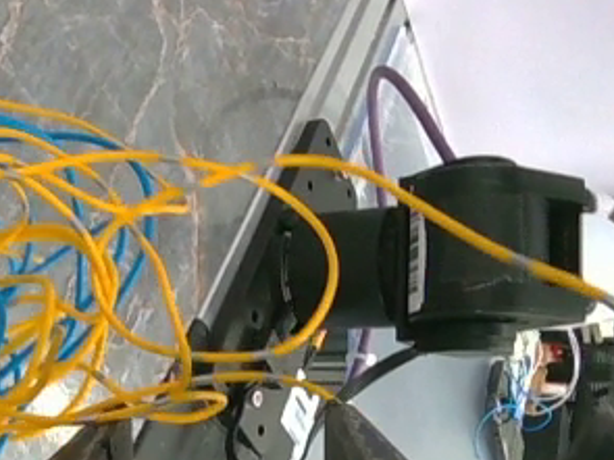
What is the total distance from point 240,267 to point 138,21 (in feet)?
0.42

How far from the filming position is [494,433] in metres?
0.83

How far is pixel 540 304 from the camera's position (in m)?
0.36

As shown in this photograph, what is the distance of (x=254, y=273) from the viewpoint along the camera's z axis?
40.6 cm

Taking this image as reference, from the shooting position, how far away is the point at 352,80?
0.57 m

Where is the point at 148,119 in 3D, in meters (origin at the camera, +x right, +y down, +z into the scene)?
(-0.069, -0.047, 0.354)

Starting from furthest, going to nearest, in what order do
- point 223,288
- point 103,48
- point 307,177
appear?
point 307,177 → point 223,288 → point 103,48

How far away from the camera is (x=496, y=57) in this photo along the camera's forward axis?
68.3 cm

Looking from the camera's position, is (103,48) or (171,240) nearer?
(103,48)

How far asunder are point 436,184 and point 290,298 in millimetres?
97

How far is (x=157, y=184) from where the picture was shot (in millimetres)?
355

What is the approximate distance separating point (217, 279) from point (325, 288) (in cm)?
5.5

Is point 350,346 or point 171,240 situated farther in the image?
point 350,346

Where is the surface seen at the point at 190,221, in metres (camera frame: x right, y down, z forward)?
(-0.054, -0.003, 0.376)

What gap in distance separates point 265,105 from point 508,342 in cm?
18.3

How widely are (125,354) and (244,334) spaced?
82 mm

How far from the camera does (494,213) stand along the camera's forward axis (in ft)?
1.19

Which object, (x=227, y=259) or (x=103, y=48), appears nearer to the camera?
(x=103, y=48)

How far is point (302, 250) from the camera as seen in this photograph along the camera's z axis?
41.9cm

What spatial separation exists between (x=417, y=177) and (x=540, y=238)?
0.06 metres

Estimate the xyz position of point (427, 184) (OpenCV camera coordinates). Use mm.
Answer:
(54, -20, 379)

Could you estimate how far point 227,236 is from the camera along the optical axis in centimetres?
40.5

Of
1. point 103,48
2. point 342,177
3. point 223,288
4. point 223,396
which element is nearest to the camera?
point 103,48
